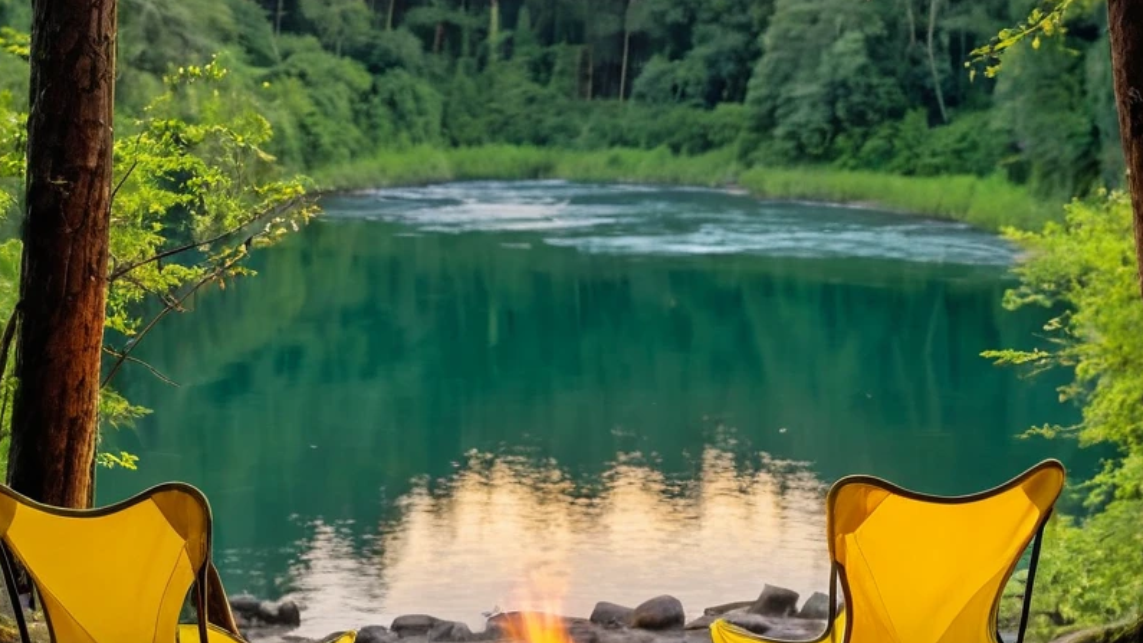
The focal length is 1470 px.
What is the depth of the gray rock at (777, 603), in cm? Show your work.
Edge pixels: (750, 608), (797, 608)
Physical size ≈ 21.4 cm
Size in the image = 797 − 750 = 47 px
Distance from the camera = focal length × physical size / size in the image = 1470 × 21.4 / 47 = 669.3 cm
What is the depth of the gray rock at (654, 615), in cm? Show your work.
Edge pixels: (631, 613), (685, 613)
Physical size ≈ 22.5 cm
Size in the image = 685 − 631 = 54 px
Distance from the camera = focal length × physical size / size in the image = 1470 × 22.5 / 54 = 612.5 cm
